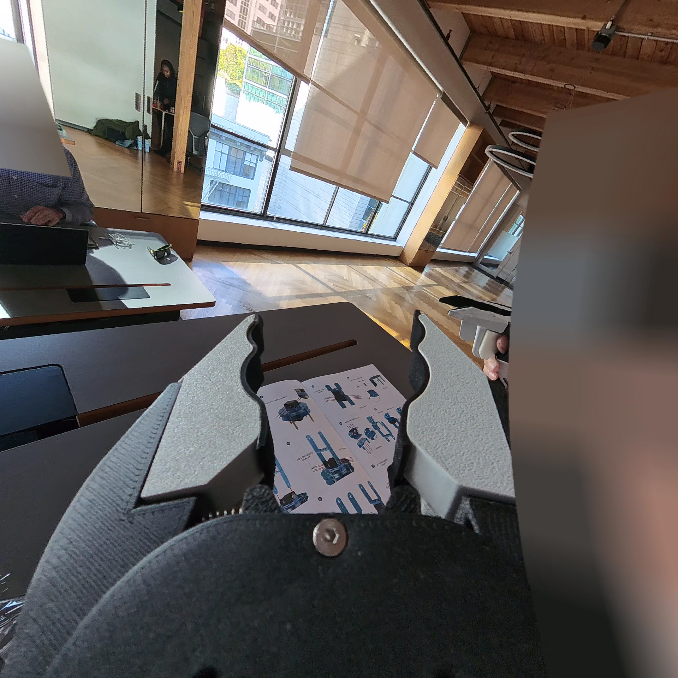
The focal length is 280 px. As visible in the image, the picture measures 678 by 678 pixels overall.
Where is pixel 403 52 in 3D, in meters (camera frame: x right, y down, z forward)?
(0.813, -3.611, 3.588)

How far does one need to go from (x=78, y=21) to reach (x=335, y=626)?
2.847 metres

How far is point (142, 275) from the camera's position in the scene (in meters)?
1.328

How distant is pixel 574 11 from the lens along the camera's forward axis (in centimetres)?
251.9

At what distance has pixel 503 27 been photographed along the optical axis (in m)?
3.597

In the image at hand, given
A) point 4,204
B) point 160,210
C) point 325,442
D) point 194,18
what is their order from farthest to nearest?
point 160,210 > point 194,18 > point 4,204 > point 325,442

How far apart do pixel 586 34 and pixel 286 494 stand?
5246 millimetres

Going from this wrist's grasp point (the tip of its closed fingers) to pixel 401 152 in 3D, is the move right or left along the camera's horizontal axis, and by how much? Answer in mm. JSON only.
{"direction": "right", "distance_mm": 1029}

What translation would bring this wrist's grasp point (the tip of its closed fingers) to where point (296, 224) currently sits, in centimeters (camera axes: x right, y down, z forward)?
(-66.1, -178.3, 430.8)

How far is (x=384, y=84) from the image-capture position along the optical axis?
3.711 m

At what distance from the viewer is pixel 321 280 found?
3868 mm

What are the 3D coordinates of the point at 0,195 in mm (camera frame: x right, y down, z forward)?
(-1523, -648, 1280)

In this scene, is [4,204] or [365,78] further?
[365,78]

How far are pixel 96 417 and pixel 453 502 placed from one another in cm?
44.5

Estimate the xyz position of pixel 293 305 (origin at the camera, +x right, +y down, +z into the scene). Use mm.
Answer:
(-483, -353, 3007)

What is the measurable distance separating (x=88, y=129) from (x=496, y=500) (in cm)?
290.8

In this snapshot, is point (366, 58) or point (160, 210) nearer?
point (160, 210)

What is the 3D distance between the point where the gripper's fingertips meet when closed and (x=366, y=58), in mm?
4581

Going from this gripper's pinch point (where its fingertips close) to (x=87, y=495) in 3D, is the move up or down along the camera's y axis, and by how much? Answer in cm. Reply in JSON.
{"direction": "down", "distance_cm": 4.8}

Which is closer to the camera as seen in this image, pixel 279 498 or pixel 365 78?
pixel 279 498

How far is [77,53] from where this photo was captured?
5.547 feet

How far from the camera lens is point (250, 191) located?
3650 mm

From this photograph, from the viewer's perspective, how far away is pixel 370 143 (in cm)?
414.6

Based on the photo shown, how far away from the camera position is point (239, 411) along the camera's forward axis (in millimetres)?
80

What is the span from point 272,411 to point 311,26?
3977 mm

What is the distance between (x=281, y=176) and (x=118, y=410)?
4.108 meters

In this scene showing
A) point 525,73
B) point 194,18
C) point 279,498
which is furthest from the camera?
point 525,73
